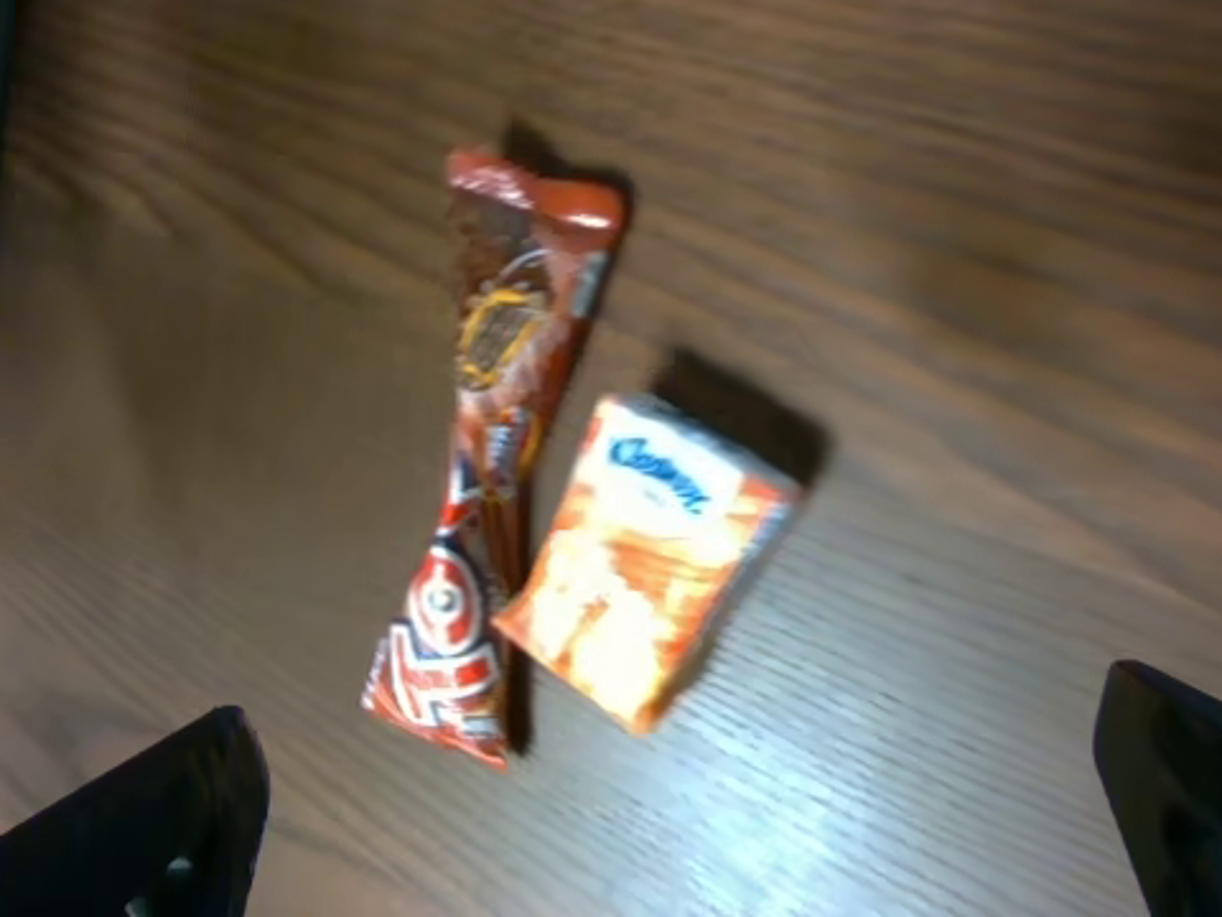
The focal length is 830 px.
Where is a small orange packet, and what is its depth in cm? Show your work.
Pixel: (642, 561)
Opposite edges: (562, 678), (711, 434)
Span in pixels = √((711 - 562)² + (678 - 434)²) = 286 px
Actual span ≈ 7.3 cm
Depth = focal length × actual span / span in pixels = 830 × 7.3 / 286 = 21.2 cm
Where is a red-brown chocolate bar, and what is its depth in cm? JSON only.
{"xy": [490, 485], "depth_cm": 22.8}
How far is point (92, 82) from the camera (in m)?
0.319
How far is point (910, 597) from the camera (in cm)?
20.6
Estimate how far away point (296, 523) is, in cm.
28.7
